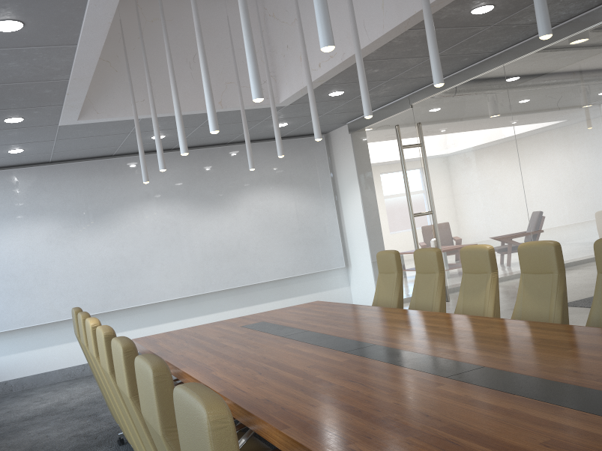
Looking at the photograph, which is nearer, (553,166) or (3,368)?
(553,166)

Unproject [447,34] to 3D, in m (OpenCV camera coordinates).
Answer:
(1.47, -1.92, 6.75)

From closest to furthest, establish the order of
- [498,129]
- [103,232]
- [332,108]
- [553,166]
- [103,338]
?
[103,338]
[553,166]
[498,129]
[332,108]
[103,232]

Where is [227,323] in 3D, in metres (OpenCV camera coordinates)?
(-0.82, 1.09, 7.41)

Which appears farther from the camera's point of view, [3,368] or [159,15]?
[3,368]

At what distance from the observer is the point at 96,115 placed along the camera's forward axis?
7868mm

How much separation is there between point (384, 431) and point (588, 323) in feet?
8.75

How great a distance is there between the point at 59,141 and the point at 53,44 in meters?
4.15

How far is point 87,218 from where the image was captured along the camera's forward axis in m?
10.6

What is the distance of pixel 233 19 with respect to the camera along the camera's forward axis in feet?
28.3

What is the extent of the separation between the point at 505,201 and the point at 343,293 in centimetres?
482

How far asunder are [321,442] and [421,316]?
3.08 m

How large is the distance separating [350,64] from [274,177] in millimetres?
4835

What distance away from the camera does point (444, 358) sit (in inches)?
160

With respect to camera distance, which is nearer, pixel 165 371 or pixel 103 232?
pixel 165 371

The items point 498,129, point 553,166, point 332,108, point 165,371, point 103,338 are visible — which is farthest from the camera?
point 332,108

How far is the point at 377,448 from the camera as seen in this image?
267cm

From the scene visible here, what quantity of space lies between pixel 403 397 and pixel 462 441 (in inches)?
29.6

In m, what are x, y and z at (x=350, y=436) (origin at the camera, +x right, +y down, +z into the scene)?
(0.21, 0.91, 2.87)

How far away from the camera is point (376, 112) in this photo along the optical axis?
10726 millimetres

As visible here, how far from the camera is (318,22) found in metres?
3.13

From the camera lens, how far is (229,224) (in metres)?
11.5

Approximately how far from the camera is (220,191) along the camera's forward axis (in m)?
11.5
